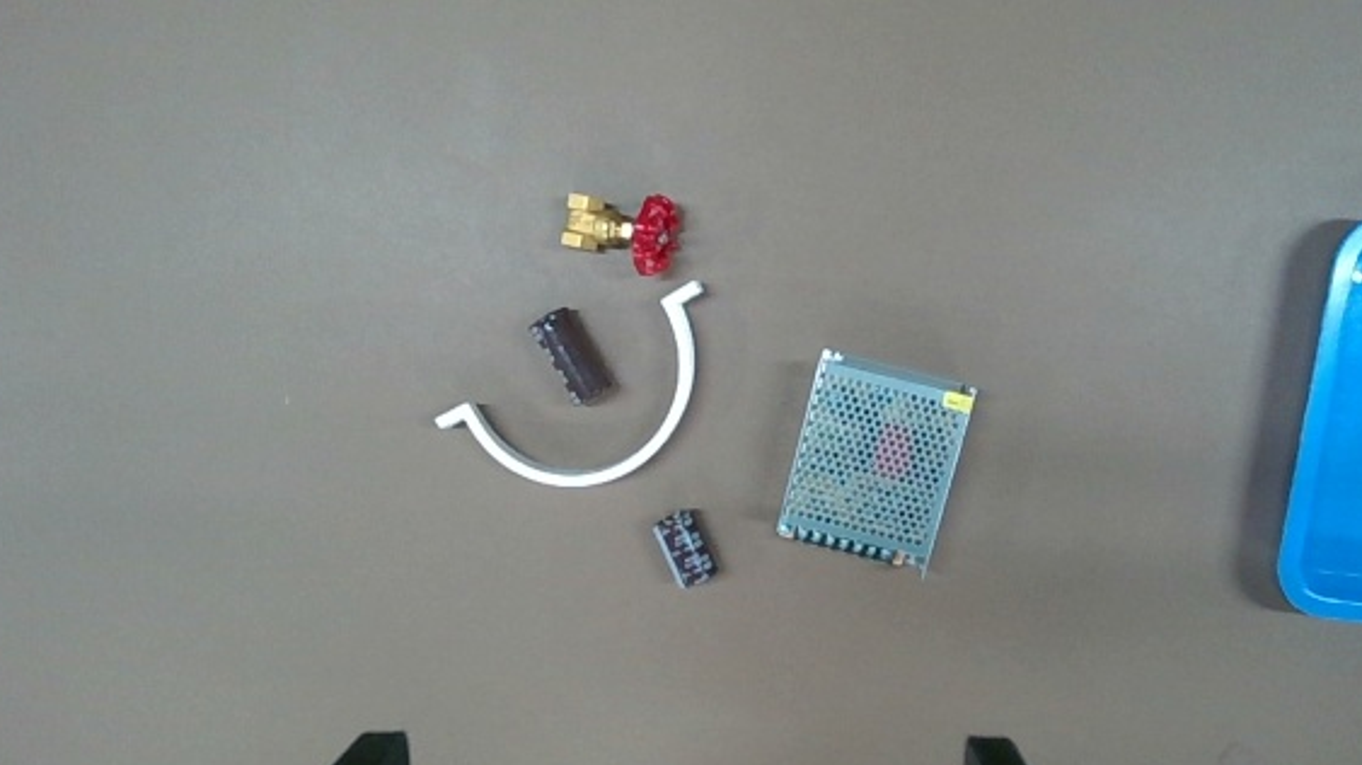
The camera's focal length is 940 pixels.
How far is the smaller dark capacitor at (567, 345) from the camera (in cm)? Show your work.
Real size ≈ 6.4 cm
Edge pixels: (548, 313), (599, 398)
Apparent size = sqrt((599 - 548)^2 + (398 - 313)^2) = 99 px
Depth = focal length * real size / apparent size = 940 * 6.4 / 99 = 60.8 cm
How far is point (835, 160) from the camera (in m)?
0.62
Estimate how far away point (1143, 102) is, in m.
0.60
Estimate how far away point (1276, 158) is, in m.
0.61
